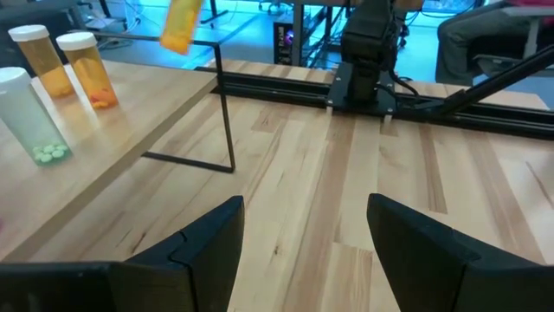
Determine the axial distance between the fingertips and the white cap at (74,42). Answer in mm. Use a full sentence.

The along-axis distance from the fingertips to the white cap at (74,42) works out to 141 millimetres.

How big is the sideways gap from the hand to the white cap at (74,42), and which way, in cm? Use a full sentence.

The lateral shift required before the jaws line up with the white cap at (74,42) is 17.4 centimetres to the left.

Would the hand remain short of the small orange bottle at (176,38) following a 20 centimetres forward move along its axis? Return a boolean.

false

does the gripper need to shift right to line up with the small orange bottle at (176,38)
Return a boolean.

false

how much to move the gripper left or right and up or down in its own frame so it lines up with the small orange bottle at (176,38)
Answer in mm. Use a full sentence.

To line the gripper up with the small orange bottle at (176,38) in its own frame, it should move 95 millimetres to the left and 70 millimetres up.

